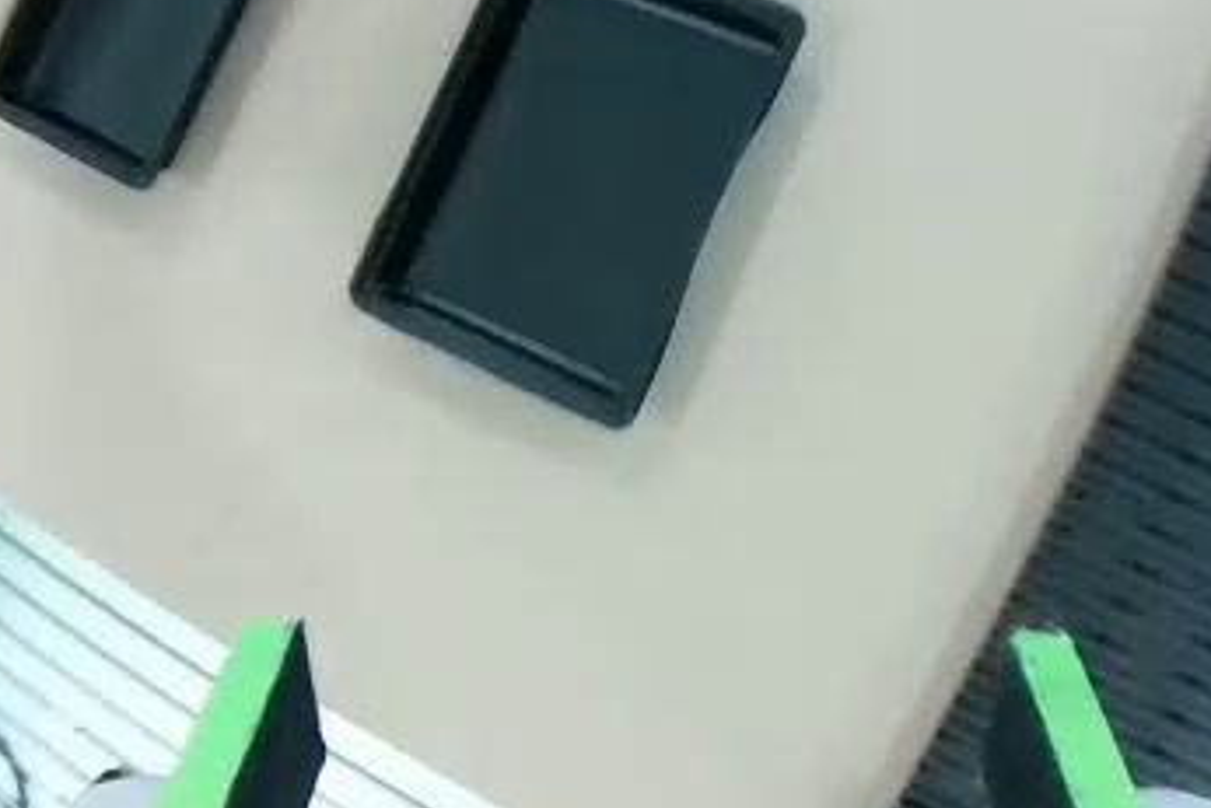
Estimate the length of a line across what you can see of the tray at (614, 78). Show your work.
Physical span ~ 12.9 cm
Edge pixels: (437, 102), (709, 221)
Span in the image = sqrt((709 - 437)**2 + (221 - 102)**2) = 297 px
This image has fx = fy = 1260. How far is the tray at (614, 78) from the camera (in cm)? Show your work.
Depth = focal length * physical span / span in the image = 1260 * 12.9 / 297 = 54.7 cm
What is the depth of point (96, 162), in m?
0.579
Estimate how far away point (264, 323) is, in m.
0.580
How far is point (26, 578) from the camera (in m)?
0.770
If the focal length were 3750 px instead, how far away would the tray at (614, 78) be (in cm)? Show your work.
Depth = focal length * physical span / span in the image = 3750 * 12.9 / 297 = 162.9 cm
